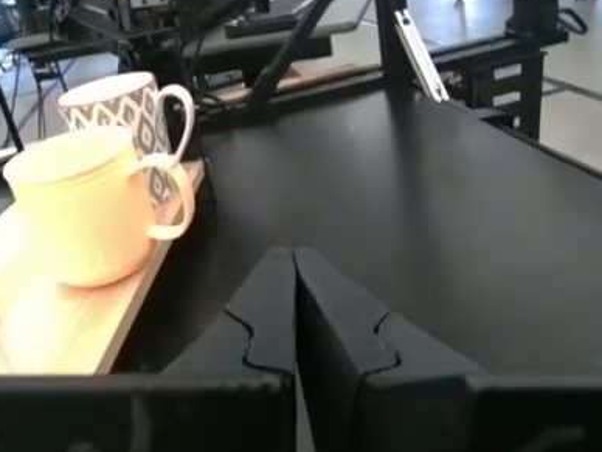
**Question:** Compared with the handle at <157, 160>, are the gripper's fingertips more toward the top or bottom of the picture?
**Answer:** bottom

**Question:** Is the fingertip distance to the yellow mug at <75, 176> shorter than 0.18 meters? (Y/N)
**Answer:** N

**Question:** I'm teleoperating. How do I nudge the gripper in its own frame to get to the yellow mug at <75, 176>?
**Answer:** left: 0.113 meters, then down: 0.041 meters, then forward: 0.187 meters

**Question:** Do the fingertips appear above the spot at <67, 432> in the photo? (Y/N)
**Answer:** Y

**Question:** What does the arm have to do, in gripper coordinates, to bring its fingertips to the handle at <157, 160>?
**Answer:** left: 0.067 meters, then down: 0.038 meters, then forward: 0.209 meters

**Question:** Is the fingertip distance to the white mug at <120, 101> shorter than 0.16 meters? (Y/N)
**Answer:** N

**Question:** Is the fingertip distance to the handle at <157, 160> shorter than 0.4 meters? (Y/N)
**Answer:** Y

